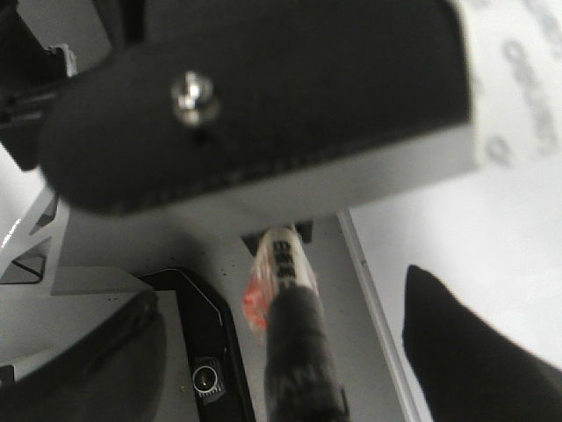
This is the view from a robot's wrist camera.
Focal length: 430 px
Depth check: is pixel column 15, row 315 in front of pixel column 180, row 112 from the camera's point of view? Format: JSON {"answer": false}
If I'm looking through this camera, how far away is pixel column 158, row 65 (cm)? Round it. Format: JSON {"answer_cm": 6}
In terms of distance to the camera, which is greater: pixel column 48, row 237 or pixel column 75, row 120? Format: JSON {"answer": "pixel column 48, row 237"}
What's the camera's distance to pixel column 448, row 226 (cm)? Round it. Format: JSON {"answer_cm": 37}
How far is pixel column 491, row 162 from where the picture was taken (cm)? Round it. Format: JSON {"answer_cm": 34}
